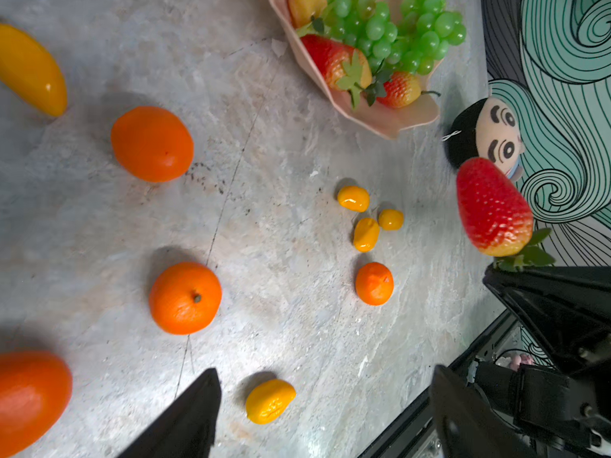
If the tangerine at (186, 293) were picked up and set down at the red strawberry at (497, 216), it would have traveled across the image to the right.
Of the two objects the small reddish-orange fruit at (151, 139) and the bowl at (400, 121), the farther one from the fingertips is the bowl.
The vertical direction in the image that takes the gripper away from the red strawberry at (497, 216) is down.
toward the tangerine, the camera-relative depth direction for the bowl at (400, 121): closer
